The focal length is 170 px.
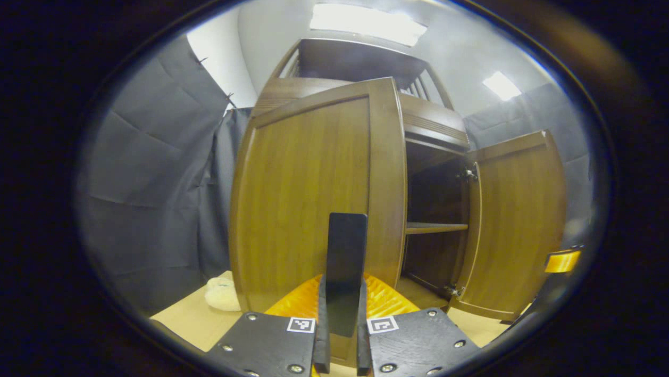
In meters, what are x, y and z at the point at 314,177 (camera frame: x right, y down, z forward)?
(-0.017, -0.011, 0.145)

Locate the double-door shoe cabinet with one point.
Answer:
(432, 133)

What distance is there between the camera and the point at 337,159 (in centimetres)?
14.0

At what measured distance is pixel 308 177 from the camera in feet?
0.481

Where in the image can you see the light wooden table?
[182, 323]

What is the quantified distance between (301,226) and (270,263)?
57 millimetres

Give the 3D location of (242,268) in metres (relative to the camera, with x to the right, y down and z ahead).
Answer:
(-0.106, 0.103, 0.154)

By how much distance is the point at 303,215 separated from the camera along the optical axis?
0.464 ft

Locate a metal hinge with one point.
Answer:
(467, 173)

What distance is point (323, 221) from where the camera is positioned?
0.135 m

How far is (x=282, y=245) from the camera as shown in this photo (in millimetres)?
143

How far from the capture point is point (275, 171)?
0.158 m

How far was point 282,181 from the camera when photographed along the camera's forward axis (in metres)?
0.154

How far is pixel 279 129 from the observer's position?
16.6cm

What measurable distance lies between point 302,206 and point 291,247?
0.043m

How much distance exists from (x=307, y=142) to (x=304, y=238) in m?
0.098

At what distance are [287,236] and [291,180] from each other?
5.8cm
